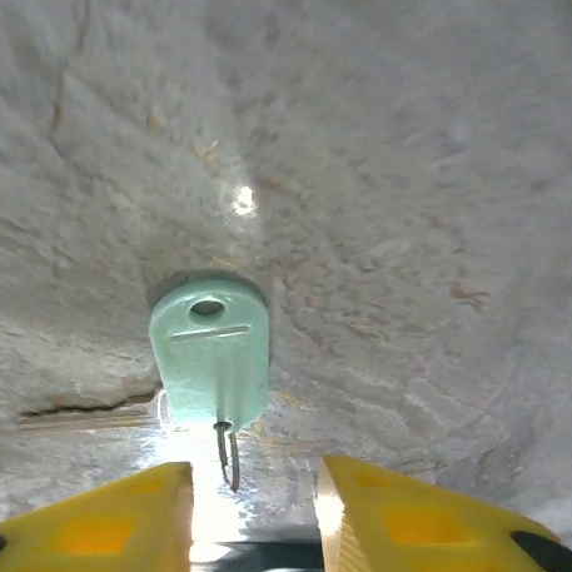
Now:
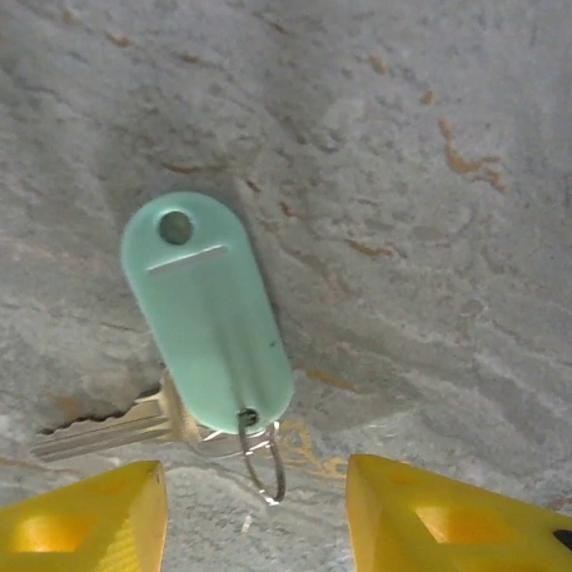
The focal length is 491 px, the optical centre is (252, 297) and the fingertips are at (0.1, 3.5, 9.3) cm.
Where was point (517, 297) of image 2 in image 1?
[451, 368]
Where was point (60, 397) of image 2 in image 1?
[50, 394]
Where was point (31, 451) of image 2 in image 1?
[13, 424]
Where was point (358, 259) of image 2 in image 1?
[351, 337]
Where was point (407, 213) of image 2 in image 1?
[403, 315]
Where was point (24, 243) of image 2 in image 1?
[42, 293]
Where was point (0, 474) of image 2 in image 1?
out of view
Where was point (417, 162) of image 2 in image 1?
[429, 287]
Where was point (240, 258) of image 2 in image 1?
[257, 334]
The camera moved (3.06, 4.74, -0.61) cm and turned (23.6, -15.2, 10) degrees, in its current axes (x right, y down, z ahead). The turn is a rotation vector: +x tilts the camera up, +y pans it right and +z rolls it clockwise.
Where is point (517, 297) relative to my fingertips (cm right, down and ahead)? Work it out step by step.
Match in image 1: (451, 368)
Lens distortion: small
With the camera's turn undone = (451, 368) rotated by (-23.6, 15.2, -10) degrees = (714, 573)
Shift in y = 573 − 297 = 276 px
Pixels from centre = 573 − 297 = 276 px
Depth = (focal length × move down − pixels from centre × move ahead) / shift = (491 × 4.74 − 276 × (-0.61)) / 276 = (2327.34 − (-168.36)) / 276 = 2495.7 / 276 = 9.0 cm
Right of the camera = (x − centre x) × depth / focal length = (517 − 252) × 9.0 / 491 = 4.9 cm
Down from the camera = (y − centre y) × depth / focal length = (297 − 297) × 9.0 / 491 = 0.0 cm
Offset = (right, down, depth) − fingertips = (4.9, 0.0, 9.0) − (0.1, 3.5, 9.3) = (4.8, -3.5, -0.3) cm
Between the fingers? no
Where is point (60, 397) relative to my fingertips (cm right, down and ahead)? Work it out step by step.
Match in image 1: (50, 394)
Lens distortion: small
With the camera's turn undone = (50, 394) rotated by (-23.6, 15.2, -10) degrees = (208, 650)
Shift in y = 650 − 397 = 253 px
Pixels from centre = 650 − 297 = 353 px
Depth = (focal length × move down − pixels from centre × move ahead) / shift = (491 × 4.74 − 353 × (-0.61)) / 253 = (2327.34 − (-215.33)) / 253 = 2542.67 / 253 = 10.1 cm
Right of the camera = (x − centre x) × depth / focal length = (60 − 252) × 10.1 / 491 = -3.9 cm
Down from the camera = (y − centre y) × depth / focal length = (397 − 297) × 10.1 / 491 = 2.1 cm
Offset = (right, down, depth) − fingertips = (-3.9, 2.1, 10.1) − (0.1, 3.5, 9.3) = (-4.0, -1.4, 0.8) cm
Between the fingers? maybe
